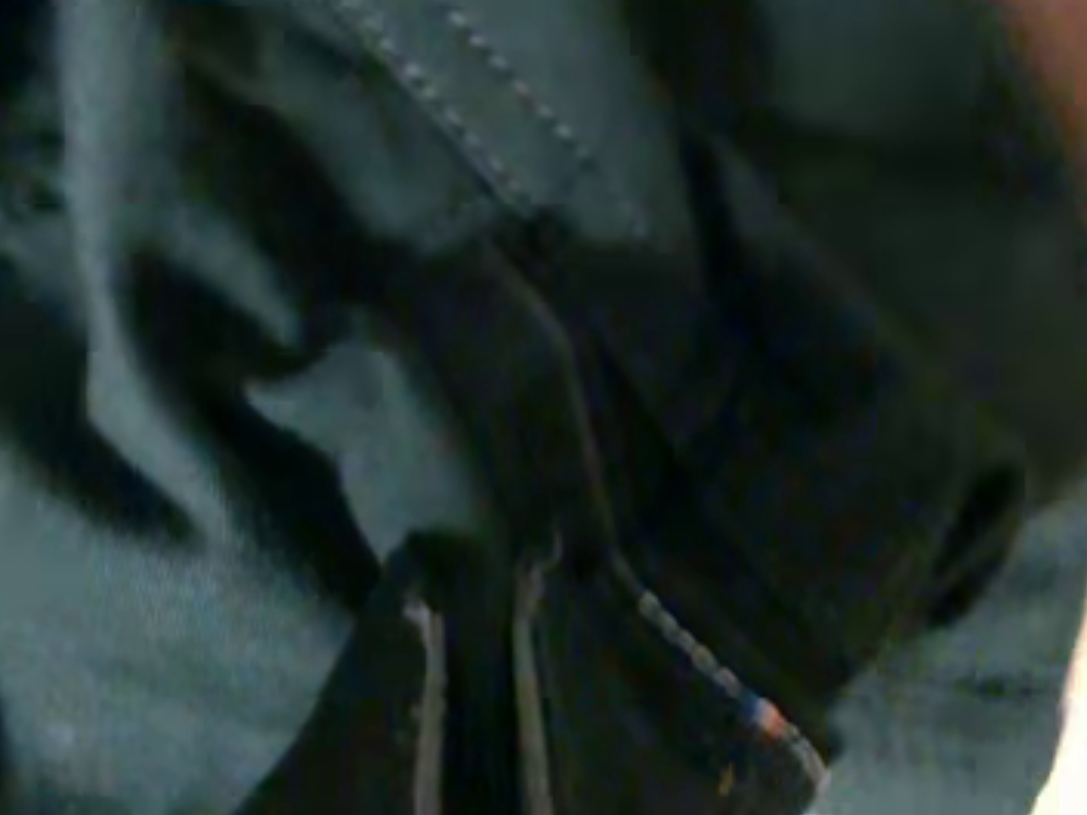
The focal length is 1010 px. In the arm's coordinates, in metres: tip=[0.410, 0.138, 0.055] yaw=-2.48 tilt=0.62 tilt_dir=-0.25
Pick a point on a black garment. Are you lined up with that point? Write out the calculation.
Black garment: pixel (313, 344)
Spot straight below the gripper: (629, 515)
Offset right in the picture ≈ -0.039 m
Offset up in the picture ≈ 0.025 m
Picture right, in the arm's axes = (cos(yaw), sin(yaw)) = (cos(-2.48), sin(-2.48)) = (-0.789, -0.614)
Picture up, in the arm's axes = (-sin(yaw), cos(yaw)) = (0.614, -0.789)
Move = offset right · picture right + offset up · picture up = -0.039 · (-0.789, -0.614) + 0.025 · (0.614, -0.789) = (0.046, 0.004) m
Goal = tip + move = (0.410, 0.138) + (0.046, 0.004) = (0.456, 0.142) m
Length of the move = √(0.046² + 0.004²) = 0.046 m
Lined up (within 0.02 m)? 0.046 ≥ 0.02, so no
